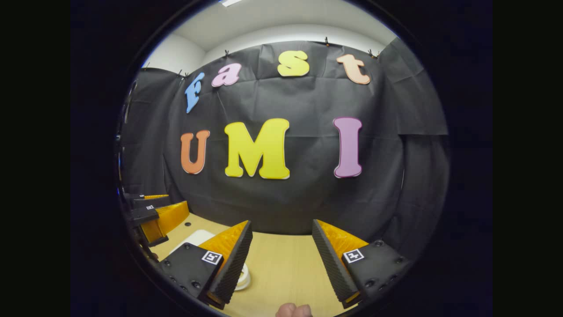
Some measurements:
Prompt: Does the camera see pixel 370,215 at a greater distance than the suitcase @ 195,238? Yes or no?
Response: Yes

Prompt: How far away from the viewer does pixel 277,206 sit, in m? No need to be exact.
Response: 0.67 meters

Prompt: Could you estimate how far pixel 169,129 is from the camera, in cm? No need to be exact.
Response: 87 centimeters

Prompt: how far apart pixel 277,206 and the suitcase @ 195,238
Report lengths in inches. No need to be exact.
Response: 20 inches

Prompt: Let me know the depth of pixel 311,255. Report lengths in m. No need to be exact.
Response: 0.50 meters

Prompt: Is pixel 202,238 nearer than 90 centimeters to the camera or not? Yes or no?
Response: Yes

